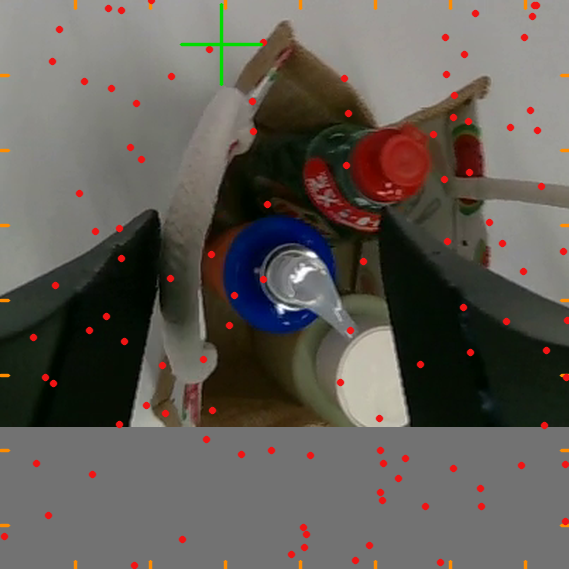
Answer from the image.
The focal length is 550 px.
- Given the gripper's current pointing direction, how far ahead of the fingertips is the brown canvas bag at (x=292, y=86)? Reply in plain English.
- The gripper's remaining advance to be level with the brown canvas bag at (x=292, y=86) is 5.0 in.
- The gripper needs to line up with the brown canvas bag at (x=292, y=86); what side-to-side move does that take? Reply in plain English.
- Measured sideways from the fingers, the position of the brown canvas bag at (x=292, y=86) is 0.4 in to the right.
